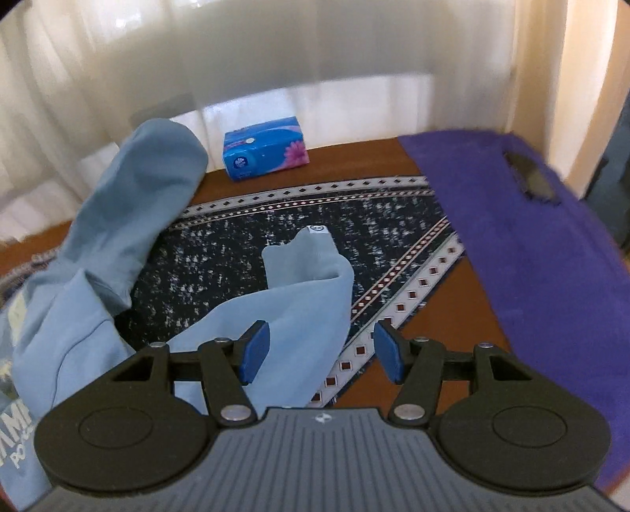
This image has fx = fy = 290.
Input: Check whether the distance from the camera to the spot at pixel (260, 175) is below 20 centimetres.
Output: no
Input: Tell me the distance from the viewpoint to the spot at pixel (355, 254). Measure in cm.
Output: ~33 centimetres
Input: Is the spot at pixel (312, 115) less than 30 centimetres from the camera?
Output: no
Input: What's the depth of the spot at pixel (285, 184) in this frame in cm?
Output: ~43 centimetres
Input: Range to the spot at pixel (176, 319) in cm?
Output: ~30 centimetres
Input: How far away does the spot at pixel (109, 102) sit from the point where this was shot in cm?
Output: ~36 centimetres
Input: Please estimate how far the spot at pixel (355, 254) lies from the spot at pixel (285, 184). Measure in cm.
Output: ~17 centimetres
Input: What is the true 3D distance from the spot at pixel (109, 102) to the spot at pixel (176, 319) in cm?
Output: ~39 centimetres
